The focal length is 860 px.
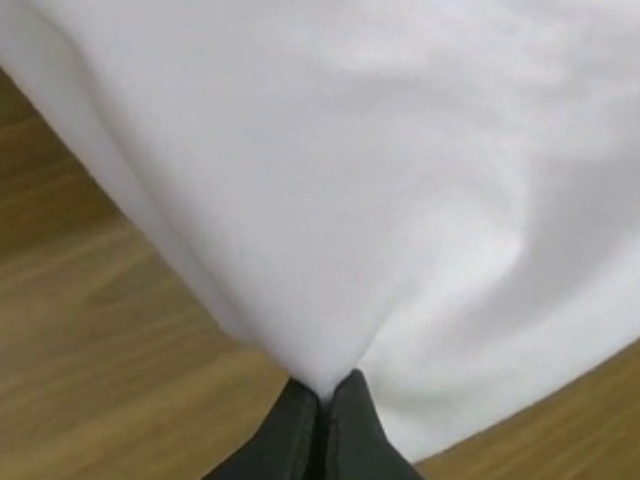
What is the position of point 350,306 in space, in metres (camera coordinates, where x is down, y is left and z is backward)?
(0.012, -0.005, -0.148)

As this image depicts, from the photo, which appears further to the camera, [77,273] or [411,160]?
[77,273]

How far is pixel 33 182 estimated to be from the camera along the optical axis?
0.779 feet

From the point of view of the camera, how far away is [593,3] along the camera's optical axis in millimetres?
198

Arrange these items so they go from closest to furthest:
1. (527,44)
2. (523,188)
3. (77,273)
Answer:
1. (523,188)
2. (527,44)
3. (77,273)

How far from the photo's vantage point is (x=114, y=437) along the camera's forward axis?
26.2 cm

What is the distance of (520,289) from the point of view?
0.529 feet

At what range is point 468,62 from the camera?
19.0 centimetres

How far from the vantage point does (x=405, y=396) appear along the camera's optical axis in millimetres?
151

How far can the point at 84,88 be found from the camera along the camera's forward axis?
0.168 m

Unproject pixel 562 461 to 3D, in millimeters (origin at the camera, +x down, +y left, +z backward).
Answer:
(92, -101, -347)

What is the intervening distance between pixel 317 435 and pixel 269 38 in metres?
0.102

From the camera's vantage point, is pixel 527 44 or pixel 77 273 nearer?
pixel 527 44

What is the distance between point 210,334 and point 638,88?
14.7 cm

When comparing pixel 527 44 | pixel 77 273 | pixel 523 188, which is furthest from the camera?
pixel 77 273

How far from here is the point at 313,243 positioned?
157 millimetres

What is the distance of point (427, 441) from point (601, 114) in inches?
3.20

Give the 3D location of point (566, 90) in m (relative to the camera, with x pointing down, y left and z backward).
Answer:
(-0.033, -0.054, -0.187)

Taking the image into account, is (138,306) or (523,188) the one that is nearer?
(523,188)

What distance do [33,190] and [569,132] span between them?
5.64 inches

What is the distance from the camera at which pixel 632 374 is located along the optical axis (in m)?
0.354

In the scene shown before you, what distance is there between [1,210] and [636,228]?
0.537ft

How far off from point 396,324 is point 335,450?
52mm
